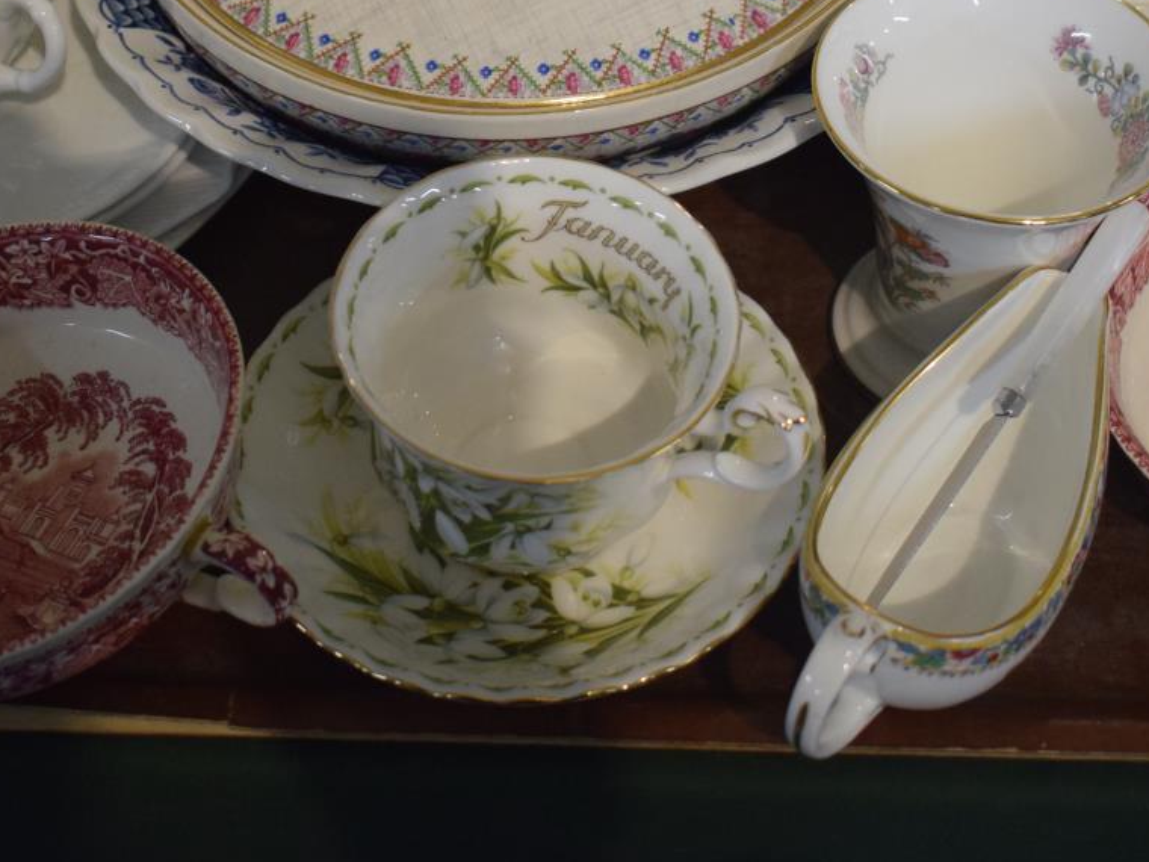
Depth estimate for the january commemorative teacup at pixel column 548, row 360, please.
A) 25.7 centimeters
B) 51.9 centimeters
B
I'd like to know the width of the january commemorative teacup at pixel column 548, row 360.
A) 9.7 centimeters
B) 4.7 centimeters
A
